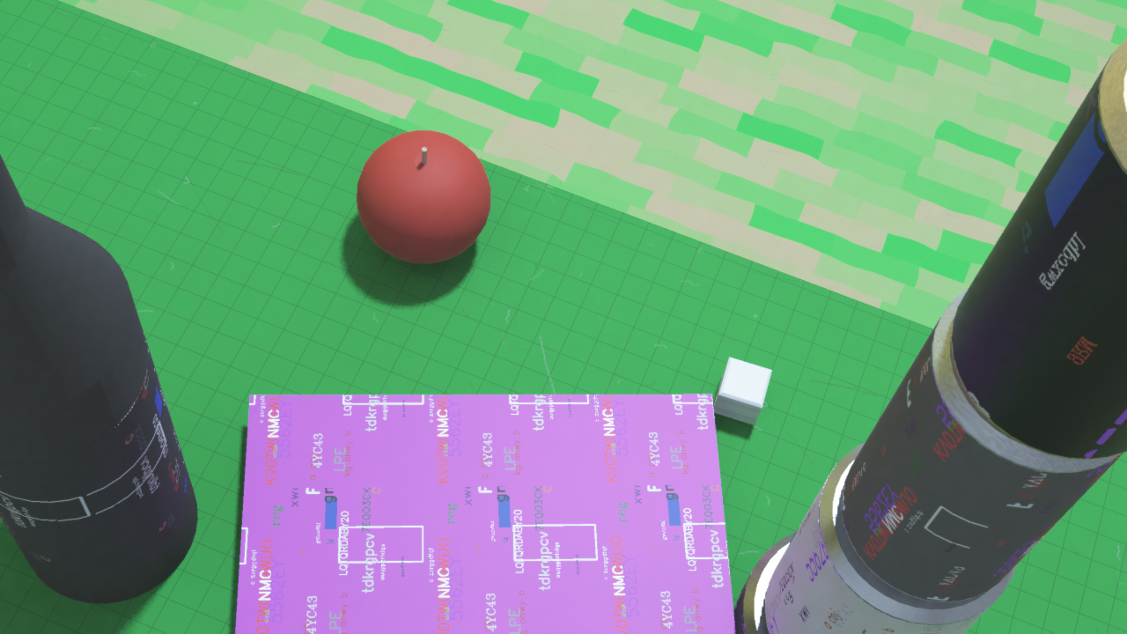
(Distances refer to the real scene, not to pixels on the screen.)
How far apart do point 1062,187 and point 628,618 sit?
347 mm

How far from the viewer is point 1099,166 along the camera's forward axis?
0.358 meters

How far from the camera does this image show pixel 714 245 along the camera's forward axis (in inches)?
66.84

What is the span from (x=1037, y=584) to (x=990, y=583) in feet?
0.626

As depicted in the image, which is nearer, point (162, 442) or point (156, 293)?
point (162, 442)

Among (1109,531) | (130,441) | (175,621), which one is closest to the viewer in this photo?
(130,441)

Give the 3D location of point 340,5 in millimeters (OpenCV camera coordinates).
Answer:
(-259, -362, 1816)

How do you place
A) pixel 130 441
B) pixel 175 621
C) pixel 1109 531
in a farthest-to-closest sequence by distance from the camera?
pixel 1109 531
pixel 175 621
pixel 130 441

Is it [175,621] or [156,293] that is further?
[156,293]

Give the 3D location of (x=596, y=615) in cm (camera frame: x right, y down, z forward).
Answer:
(1.4, 12.8, 66.9)

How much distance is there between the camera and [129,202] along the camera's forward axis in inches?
30.40

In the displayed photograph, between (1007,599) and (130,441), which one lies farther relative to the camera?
(1007,599)

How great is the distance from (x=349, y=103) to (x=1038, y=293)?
141.9 cm

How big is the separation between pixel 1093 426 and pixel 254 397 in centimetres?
40.1

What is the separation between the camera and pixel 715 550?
688 millimetres

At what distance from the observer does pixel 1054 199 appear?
15.00 inches

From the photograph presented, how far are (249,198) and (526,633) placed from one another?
0.266 m

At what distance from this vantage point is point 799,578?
1.957 feet

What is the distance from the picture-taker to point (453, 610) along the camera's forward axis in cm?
66.5

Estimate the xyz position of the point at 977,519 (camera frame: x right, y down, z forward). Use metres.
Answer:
(0.128, 0.063, 0.484)

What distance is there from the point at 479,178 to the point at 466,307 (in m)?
0.065

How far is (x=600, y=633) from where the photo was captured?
0.666 metres

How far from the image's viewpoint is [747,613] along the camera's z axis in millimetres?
661
